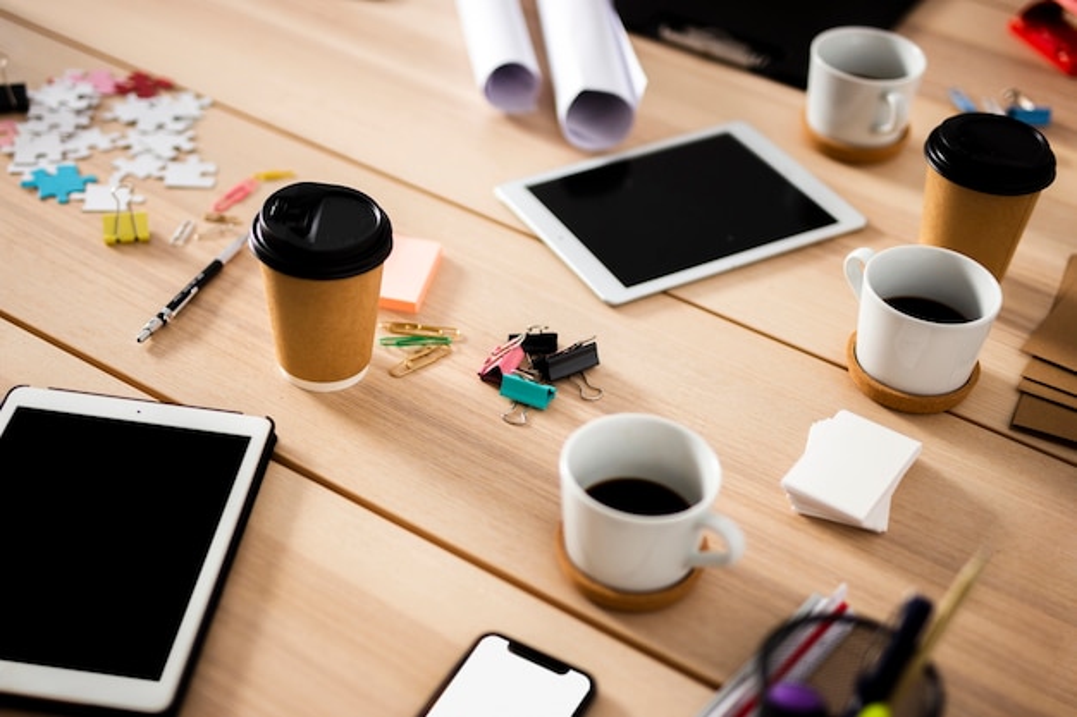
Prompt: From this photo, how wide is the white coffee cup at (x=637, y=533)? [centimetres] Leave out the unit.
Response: 9.9

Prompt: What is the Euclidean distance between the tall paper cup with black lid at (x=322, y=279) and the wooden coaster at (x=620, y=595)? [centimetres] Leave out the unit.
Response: 25.4

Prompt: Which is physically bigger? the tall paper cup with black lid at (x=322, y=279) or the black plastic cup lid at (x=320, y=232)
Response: tall paper cup with black lid

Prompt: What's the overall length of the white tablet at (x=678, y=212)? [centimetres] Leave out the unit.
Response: 23.5

